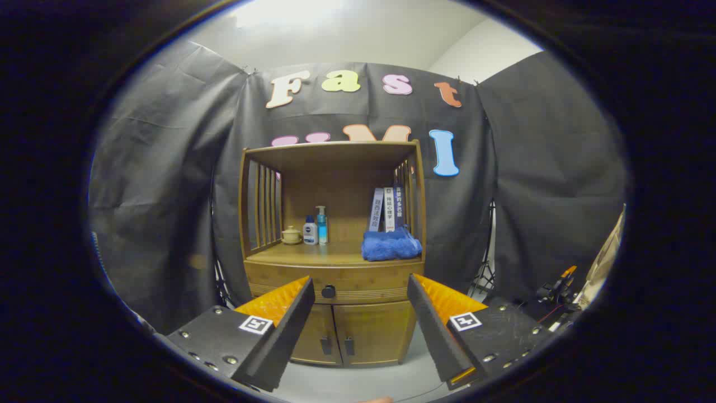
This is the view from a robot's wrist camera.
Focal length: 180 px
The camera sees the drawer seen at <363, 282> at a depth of 52.6 cm.
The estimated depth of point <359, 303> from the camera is 52.9 cm.
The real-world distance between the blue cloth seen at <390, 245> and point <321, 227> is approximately 39.4 cm.
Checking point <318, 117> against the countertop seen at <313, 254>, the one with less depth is the countertop seen at <313, 254>.
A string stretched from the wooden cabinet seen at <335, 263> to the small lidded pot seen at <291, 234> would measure 35.9 cm.
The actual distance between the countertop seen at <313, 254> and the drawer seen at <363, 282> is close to 22.1 cm.
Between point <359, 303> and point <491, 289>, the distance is 115.5 cm.
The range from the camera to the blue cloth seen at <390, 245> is 54.9 cm.
